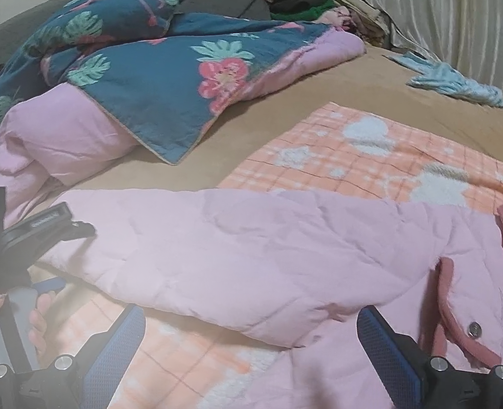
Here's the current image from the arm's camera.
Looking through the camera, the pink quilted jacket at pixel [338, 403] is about 124 mm away.
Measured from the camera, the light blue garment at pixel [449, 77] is 658 mm away.
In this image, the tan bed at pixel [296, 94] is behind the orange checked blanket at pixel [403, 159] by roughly 256 mm.
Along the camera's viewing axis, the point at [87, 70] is 396 mm out.
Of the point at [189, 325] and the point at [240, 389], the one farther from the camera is the point at [189, 325].
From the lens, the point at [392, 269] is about 198 mm away.
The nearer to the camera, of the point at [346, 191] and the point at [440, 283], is the point at [440, 283].
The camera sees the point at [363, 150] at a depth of 387 mm.
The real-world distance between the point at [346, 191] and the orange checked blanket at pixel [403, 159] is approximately 135 mm.
